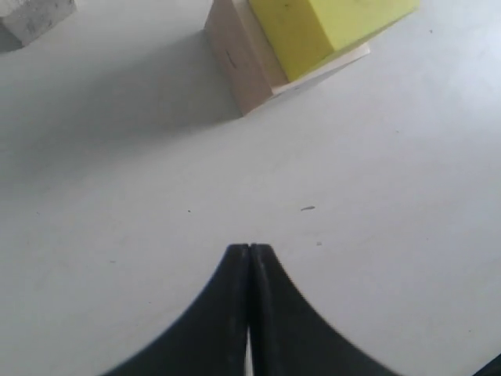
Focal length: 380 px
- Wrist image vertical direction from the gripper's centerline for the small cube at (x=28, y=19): up
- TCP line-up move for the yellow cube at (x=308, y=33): right 3 centimeters, up 7 centimeters
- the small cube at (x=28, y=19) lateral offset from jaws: left 15 centimeters
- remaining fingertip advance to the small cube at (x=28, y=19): 18 centimeters
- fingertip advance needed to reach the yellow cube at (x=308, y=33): 11 centimeters
